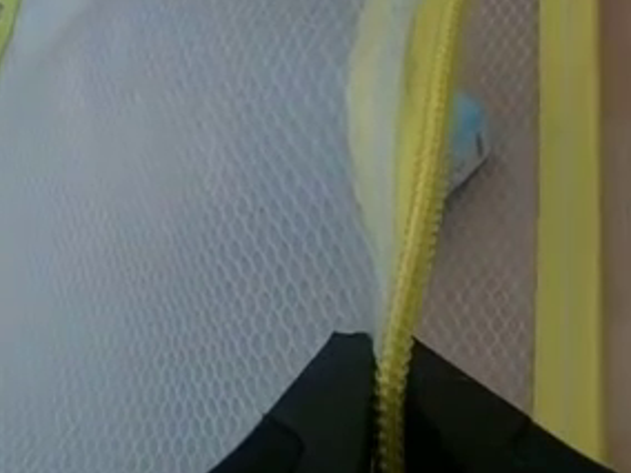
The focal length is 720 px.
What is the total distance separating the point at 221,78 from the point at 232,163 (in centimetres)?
3.0

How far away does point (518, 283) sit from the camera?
193mm

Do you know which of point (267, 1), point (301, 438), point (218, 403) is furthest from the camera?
point (267, 1)

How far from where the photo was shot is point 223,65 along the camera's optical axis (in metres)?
0.224

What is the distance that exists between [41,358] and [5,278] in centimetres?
3.4

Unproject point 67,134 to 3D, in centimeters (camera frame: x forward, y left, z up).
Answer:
(24.4, 8.5, 3.5)

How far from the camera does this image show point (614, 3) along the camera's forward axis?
0.210 meters

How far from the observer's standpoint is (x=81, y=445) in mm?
200

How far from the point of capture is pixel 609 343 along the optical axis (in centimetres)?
18.2

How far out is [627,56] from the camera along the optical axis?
0.204 meters

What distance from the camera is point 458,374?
87 millimetres

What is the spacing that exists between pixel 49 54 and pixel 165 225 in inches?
3.81

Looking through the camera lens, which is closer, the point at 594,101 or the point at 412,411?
the point at 412,411

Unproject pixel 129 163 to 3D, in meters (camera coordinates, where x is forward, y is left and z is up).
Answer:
(0.228, 0.059, 0.023)

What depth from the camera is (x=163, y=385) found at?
0.199 m

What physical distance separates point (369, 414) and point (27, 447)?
161 millimetres

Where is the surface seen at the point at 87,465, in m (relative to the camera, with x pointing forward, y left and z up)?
(0.197, 0.063, -0.063)

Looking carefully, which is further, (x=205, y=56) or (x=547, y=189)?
(x=205, y=56)

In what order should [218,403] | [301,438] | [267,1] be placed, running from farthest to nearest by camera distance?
[267,1]
[218,403]
[301,438]

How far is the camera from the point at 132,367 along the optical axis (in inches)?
8.02

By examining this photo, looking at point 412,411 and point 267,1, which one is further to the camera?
point 267,1

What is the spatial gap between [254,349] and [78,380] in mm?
57
